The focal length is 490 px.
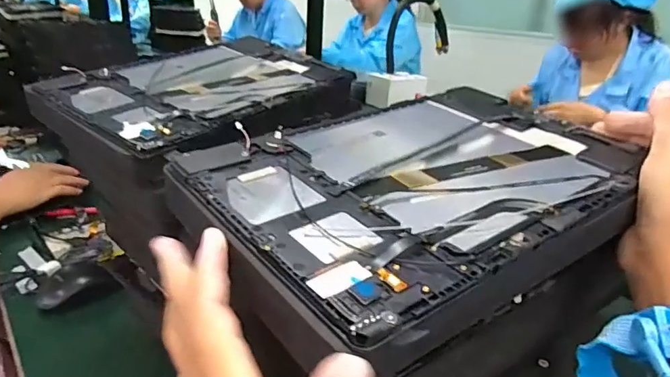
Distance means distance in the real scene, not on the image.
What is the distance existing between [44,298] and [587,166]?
0.576 metres

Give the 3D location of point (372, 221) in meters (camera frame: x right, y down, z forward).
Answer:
(0.016, 0.015, 0.216)

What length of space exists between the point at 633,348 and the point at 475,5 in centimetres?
268.7

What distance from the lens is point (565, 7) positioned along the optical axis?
1347 millimetres

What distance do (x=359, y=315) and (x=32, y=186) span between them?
74.9cm

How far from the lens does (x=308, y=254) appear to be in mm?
192

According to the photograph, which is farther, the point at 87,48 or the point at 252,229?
the point at 87,48

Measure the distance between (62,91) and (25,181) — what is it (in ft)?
1.494

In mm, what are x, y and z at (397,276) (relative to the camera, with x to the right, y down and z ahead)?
(23, 33, 184)

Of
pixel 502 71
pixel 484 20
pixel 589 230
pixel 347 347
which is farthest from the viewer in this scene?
pixel 484 20

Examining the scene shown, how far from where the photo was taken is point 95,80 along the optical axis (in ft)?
1.295

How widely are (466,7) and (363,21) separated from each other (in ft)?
2.683

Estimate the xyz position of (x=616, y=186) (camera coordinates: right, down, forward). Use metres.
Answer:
(0.141, -0.001, 0.257)

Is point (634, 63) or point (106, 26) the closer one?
point (106, 26)

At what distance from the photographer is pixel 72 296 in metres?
0.568

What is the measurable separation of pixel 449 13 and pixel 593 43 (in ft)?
4.884

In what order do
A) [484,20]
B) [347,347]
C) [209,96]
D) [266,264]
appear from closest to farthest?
1. [347,347]
2. [266,264]
3. [209,96]
4. [484,20]

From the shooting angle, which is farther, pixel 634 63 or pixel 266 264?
pixel 634 63

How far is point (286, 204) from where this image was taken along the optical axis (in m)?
0.223

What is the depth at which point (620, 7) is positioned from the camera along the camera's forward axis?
51.57 inches

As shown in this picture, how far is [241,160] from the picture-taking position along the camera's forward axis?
0.835 feet

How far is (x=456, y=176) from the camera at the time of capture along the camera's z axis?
0.261 metres

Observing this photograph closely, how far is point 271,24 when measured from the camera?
8.352ft
